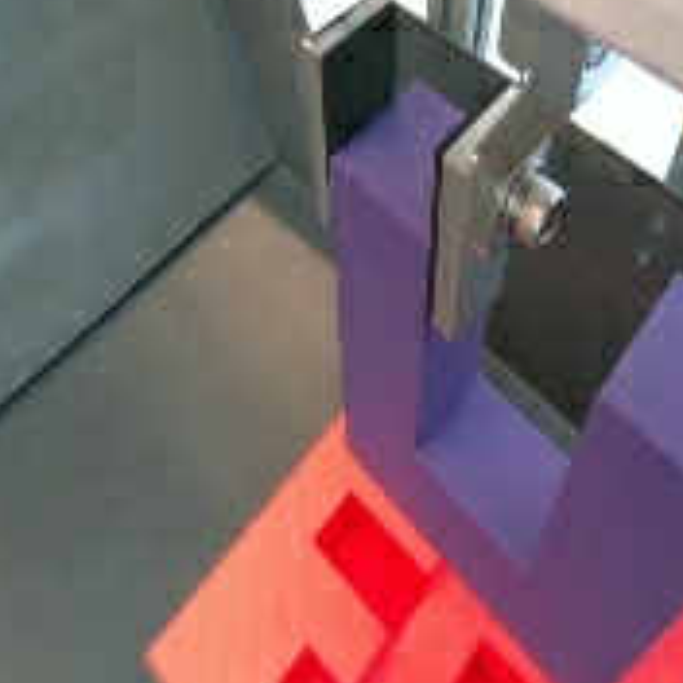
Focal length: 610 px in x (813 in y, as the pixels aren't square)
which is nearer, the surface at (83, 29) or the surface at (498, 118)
the surface at (498, 118)
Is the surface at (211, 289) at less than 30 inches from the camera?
yep
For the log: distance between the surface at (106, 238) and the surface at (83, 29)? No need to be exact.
approx. 5 inches
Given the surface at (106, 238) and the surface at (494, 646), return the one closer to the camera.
the surface at (494, 646)
